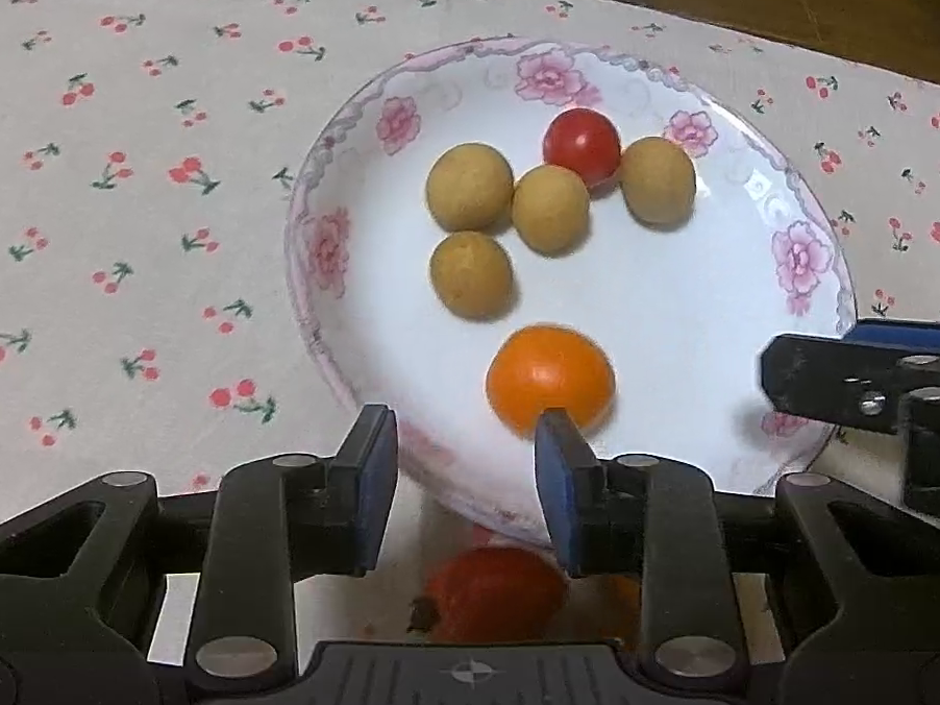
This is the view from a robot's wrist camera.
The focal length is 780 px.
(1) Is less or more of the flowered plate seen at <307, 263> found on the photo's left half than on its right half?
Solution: More.
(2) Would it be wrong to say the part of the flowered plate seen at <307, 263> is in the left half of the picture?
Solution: No.
